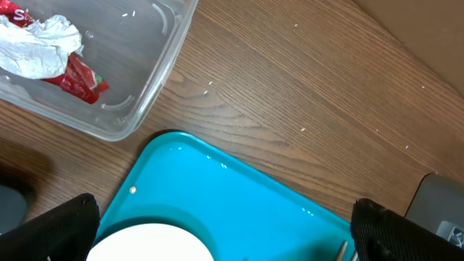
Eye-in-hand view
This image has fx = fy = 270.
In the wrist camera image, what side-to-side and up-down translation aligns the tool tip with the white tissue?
Left: 19.6 centimeters, then up: 1.5 centimeters

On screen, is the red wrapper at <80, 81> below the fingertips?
No

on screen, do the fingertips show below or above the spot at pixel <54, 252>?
Above

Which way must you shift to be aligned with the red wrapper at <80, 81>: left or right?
Left

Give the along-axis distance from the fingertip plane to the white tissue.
Approx. 19.6 centimeters

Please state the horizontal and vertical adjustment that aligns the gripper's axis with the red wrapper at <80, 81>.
Left: 16.4 centimeters, then down: 2.5 centimeters

